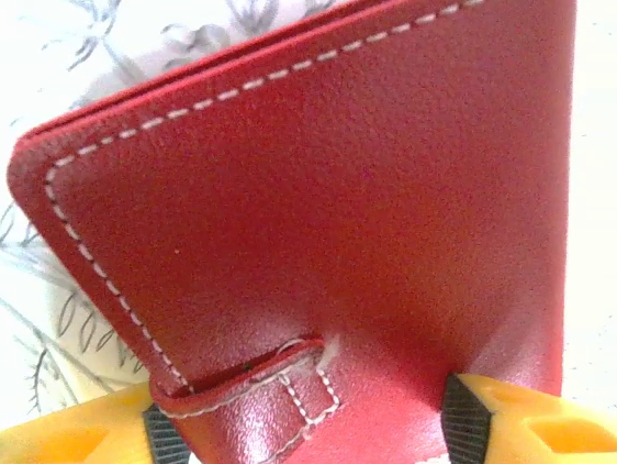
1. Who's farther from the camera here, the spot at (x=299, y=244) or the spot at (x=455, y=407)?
spot at (x=455, y=407)
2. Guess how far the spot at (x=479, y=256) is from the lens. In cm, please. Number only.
7.4
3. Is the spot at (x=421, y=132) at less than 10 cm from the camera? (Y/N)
Y
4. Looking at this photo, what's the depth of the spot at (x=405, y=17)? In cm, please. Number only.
5.2
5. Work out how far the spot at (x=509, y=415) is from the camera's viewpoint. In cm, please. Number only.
7.0
